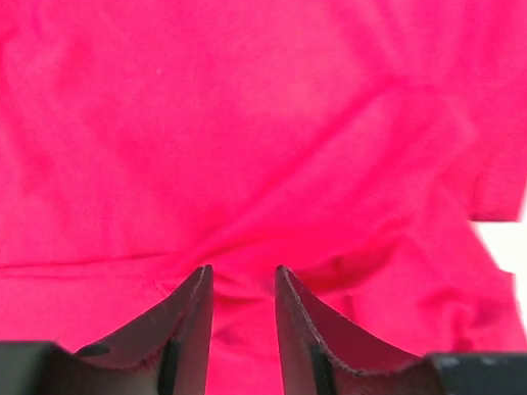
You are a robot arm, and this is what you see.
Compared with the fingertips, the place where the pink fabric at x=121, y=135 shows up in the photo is higher.
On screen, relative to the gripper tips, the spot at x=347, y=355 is lower.
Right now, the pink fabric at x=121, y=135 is 11.1 centimeters from the gripper tips.
